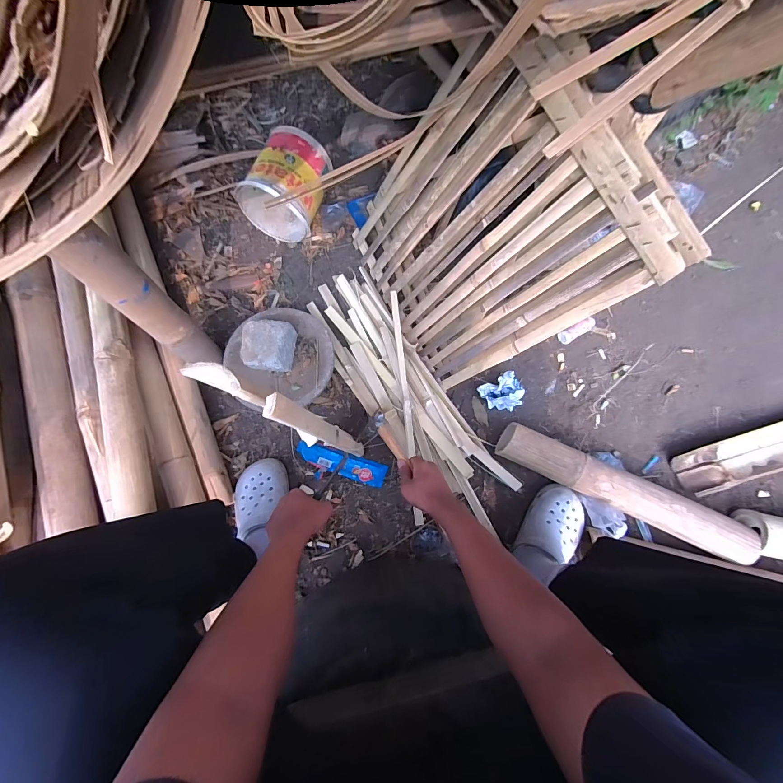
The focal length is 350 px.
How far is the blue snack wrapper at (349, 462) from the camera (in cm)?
81.0
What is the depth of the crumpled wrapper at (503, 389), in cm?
81.8
